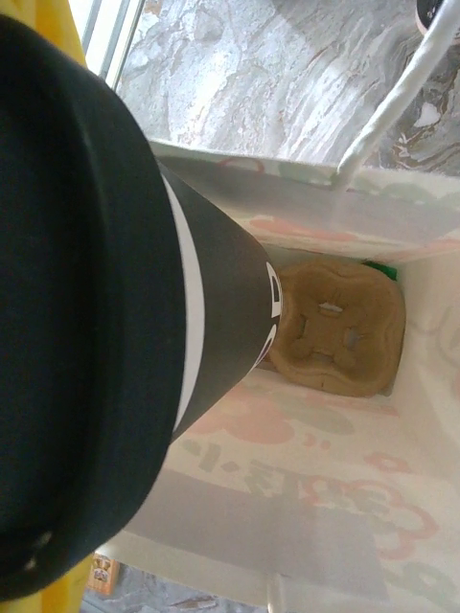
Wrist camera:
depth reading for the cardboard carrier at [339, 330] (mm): 301
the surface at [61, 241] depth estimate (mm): 49
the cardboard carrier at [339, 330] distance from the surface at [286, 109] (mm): 211
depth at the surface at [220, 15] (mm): 352
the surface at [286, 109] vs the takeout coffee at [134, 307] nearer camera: takeout coffee at [134, 307]
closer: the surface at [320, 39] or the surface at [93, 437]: surface at [93, 437]
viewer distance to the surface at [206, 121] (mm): 360
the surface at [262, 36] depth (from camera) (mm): 346
